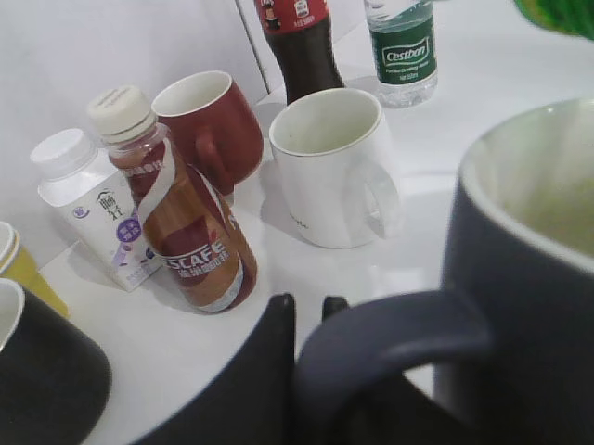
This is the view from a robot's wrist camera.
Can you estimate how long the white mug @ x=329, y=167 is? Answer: approximately 12.0cm
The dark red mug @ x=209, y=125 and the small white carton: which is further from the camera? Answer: the dark red mug
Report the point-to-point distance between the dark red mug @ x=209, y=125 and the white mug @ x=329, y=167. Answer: approximately 14.9cm
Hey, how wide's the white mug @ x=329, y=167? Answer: approximately 7.8cm
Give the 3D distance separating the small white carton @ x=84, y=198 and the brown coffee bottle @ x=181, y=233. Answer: approximately 8.8cm
